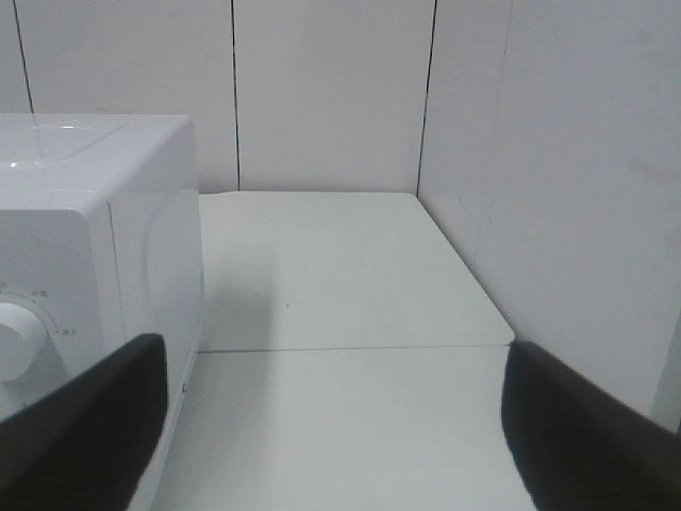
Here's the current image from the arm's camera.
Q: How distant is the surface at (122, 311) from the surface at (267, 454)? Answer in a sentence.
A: distance from the surface at (267, 454) to the surface at (122, 311) is roughly 199 mm
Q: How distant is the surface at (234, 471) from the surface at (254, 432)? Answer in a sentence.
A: distance from the surface at (254, 432) to the surface at (234, 471) is roughly 44 mm
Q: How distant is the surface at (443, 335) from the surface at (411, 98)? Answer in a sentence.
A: distance from the surface at (411, 98) to the surface at (443, 335) is roughly 487 mm
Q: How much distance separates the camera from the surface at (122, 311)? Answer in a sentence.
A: The camera is separated from the surface at (122, 311) by 312 mm.
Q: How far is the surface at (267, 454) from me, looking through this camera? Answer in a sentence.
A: The surface at (267, 454) is at a depth of 441 mm.
